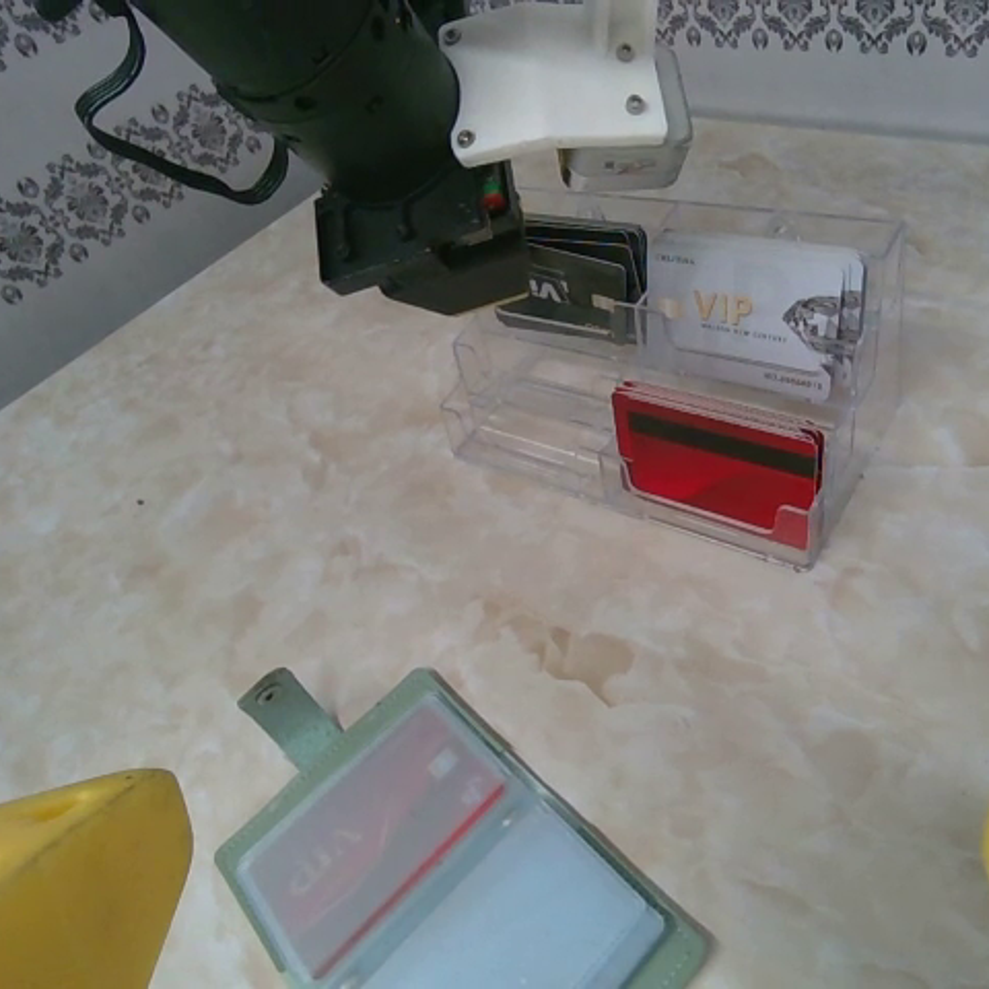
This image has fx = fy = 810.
hand-frame displacement to the card holder at (464, 866) - 41 mm left / 159 mm down / 125 mm forward.
offset from gripper axis to the reddish card at (367, 835) - 78 mm left / 162 mm down.
lens-to-reddish card at (367, 835) distance - 291 mm.
